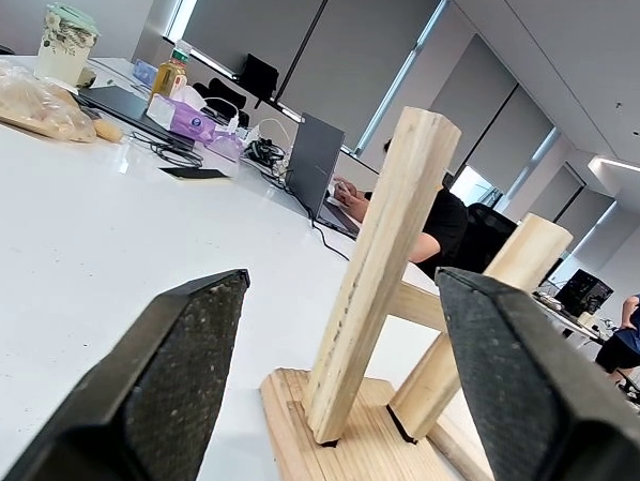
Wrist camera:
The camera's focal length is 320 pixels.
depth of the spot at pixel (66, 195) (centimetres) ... 36.0
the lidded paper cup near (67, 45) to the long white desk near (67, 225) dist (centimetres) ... 55.1
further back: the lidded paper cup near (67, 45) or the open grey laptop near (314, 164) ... open grey laptop
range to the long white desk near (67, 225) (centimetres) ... 31.5
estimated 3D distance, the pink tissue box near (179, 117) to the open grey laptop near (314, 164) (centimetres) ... 34.7
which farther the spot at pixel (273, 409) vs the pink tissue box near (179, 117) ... pink tissue box near (179, 117)
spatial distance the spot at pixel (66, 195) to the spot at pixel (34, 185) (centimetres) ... 2.7
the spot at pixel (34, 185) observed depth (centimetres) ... 34.4
